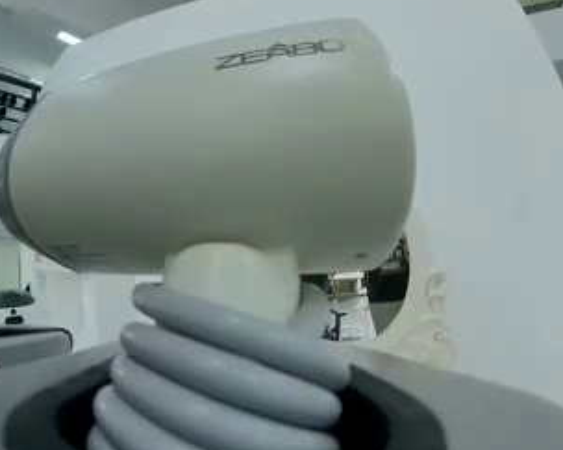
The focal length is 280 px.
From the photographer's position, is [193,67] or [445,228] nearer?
[193,67]

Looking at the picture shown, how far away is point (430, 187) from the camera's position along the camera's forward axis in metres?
0.770

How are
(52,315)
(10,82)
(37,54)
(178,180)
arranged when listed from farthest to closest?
1. (37,54)
2. (10,82)
3. (52,315)
4. (178,180)

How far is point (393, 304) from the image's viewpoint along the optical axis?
829 millimetres

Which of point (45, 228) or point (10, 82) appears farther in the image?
point (10, 82)

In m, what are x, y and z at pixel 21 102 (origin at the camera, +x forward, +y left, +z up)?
(2.737, 3.723, 1.777)

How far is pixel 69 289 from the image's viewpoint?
55.73 inches

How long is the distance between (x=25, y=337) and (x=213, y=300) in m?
0.224

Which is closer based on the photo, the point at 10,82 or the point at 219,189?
the point at 219,189

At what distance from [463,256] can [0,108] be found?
504.7cm

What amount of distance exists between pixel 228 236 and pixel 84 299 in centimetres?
180.5

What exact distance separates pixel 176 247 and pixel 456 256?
0.833 m

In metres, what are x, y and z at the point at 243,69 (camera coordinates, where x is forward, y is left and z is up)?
(0.074, 0.010, 0.045)

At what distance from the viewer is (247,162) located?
0.072 m

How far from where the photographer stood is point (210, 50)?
0.258 feet

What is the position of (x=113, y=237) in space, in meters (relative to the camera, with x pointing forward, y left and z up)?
(0.083, 0.056, -0.005)

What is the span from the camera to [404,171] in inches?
2.98

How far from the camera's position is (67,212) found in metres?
0.078

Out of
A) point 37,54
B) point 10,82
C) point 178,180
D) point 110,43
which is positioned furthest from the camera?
point 37,54

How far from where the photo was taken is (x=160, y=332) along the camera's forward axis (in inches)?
2.74

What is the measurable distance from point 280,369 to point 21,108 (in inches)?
190.00

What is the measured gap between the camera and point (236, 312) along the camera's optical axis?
7.1cm

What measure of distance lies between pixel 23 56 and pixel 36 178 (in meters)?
5.496
